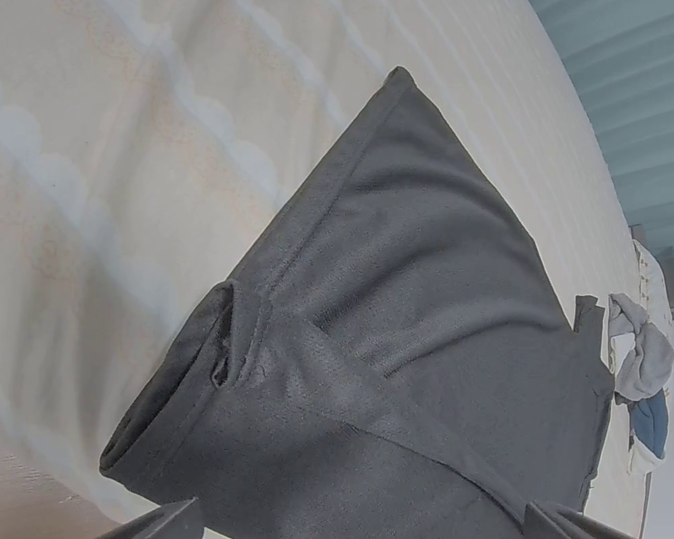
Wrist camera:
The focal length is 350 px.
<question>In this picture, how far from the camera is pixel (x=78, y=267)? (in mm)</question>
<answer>Around 110 millimeters.</answer>
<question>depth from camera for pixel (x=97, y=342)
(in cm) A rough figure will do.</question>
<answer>Around 11 centimeters.</answer>
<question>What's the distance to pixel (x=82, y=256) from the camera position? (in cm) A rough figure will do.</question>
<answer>Around 11 centimeters.</answer>
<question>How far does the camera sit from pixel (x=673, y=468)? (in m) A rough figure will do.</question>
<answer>Around 0.86 meters.</answer>
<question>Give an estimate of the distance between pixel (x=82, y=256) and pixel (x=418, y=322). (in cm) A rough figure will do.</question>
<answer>Around 17 centimeters.</answer>
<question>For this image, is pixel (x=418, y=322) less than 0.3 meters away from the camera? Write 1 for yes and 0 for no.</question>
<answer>1</answer>
